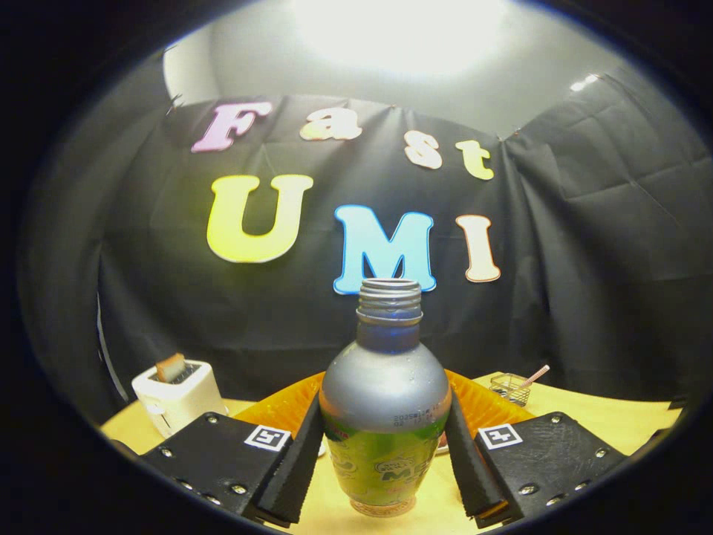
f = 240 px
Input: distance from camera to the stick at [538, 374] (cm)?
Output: 34.6cm
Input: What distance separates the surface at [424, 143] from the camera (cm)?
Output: 88.4cm
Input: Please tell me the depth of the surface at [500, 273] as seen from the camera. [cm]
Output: 83.1cm
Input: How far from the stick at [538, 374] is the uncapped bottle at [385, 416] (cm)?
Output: 48.3cm
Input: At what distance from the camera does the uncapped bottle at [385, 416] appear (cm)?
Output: 7.8cm
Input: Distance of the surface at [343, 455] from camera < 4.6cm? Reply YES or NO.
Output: NO
